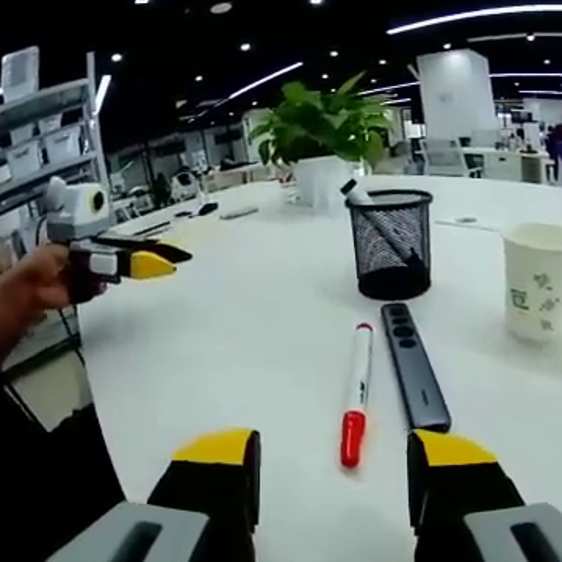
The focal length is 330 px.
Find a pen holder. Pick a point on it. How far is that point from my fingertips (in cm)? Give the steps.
Where the fingertips would meet: pixel (352, 420), depth: about 12.8 cm
Pen holder: pixel (389, 224), depth: about 29.7 cm
Forward = object depth - fingertip depth = 29.7 - 12.8 = 16.9 cm
Right of the fingertips: about 4.8 cm
Down from the fingertips: about -11.2 cm
Distance = sqrt(forward^2 + right^2 + down^2) = sqrt(16.9^2 + 4.8^2 + (-11.2)^2) = 20.8 cm
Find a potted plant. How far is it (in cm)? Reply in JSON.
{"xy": [320, 133], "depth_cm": 70.4}
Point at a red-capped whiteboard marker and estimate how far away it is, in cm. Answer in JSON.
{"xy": [354, 418], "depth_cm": 17.5}
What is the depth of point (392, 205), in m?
0.287
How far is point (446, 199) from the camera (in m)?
0.743
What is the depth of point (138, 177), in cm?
454.7
